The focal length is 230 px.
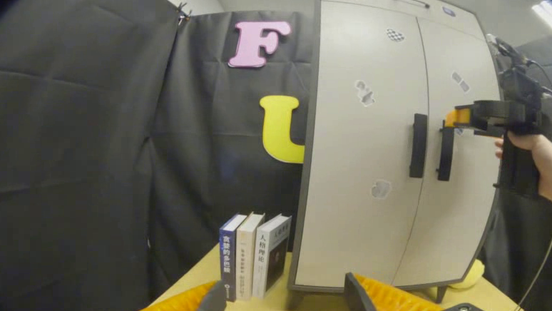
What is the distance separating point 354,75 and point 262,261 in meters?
0.601

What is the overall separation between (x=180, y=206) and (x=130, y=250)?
0.344 metres

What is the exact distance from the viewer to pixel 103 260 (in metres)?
0.618

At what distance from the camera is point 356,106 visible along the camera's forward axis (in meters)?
0.471

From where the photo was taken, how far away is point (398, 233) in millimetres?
463

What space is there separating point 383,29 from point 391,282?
0.758m

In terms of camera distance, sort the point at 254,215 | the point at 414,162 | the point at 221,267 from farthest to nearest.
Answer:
1. the point at 254,215
2. the point at 221,267
3. the point at 414,162

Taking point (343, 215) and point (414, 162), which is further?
point (343, 215)

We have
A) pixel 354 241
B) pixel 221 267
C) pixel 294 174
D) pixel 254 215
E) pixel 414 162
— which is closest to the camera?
pixel 414 162

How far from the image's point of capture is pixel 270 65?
0.997m

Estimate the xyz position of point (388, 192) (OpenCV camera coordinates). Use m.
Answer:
(0.255, 0.092, 0.466)

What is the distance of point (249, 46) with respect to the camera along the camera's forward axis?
3.294 ft

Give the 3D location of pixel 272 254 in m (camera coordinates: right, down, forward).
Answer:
(-0.010, 0.328, 0.611)

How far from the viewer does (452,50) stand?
420mm

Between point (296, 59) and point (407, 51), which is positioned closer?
point (407, 51)

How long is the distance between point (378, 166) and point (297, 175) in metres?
0.532

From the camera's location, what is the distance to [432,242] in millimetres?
448

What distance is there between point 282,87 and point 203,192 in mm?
655

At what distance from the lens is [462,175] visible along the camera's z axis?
43.3cm

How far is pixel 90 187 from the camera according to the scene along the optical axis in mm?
637

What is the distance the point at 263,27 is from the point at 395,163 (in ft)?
3.260

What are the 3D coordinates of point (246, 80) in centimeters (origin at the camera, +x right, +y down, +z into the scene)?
(-13.7, -39.3, 100.0)

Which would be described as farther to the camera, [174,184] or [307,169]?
[174,184]
